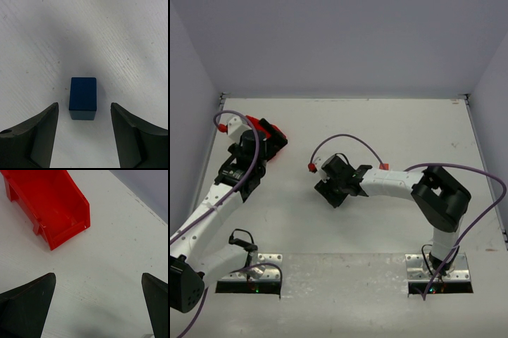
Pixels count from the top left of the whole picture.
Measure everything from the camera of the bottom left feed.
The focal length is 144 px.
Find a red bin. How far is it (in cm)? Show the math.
Location: (68, 230)
Edge pixels: (24, 212), (71, 179)
Apparent size = √((71 − 24)² + (212 − 179)²) = 57 px
Actual size ≈ 12.7 cm
Depth = focal length × actual size / apparent size = 144 × 12.7 / 57 = 32.1 cm
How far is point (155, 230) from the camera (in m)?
0.537
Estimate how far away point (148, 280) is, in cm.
12.9
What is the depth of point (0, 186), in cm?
30.8
